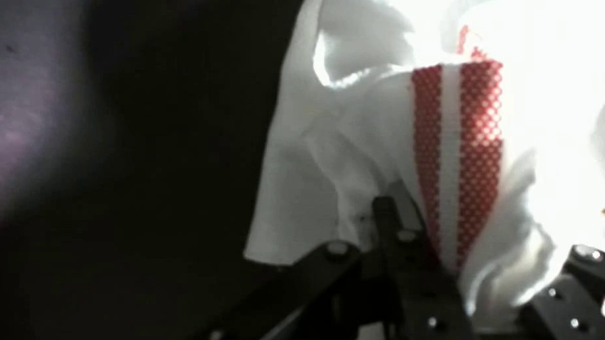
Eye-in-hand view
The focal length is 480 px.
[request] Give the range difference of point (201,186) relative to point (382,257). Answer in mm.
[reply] 55 mm
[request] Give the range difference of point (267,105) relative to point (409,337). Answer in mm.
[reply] 95 mm
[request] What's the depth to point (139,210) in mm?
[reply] 178 mm
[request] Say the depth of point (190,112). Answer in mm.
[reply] 181 mm
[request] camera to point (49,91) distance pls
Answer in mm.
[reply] 171 mm
